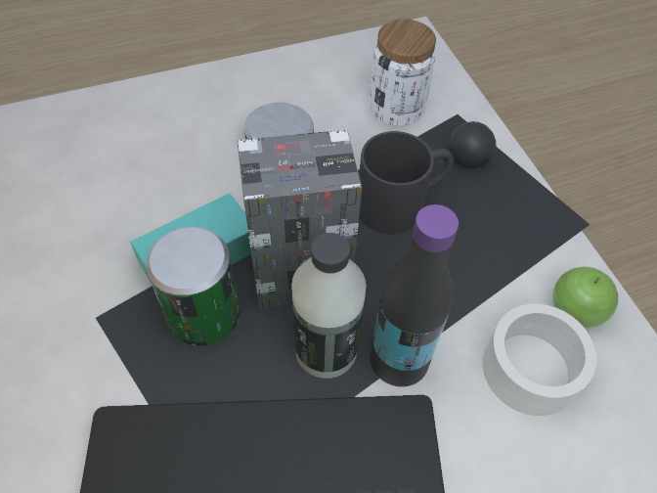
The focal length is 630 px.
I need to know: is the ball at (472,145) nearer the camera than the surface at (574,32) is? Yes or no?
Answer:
Yes
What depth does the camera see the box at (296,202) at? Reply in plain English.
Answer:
The box at (296,202) sits about 20.7 inches away.
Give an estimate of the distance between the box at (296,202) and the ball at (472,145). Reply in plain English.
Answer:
I get 11.8 inches.
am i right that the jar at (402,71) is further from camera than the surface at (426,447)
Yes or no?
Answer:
Yes
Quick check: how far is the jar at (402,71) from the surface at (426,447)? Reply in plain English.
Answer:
About 16.7 inches apart.
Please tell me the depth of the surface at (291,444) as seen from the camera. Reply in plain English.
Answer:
Estimated at 22.4 inches.
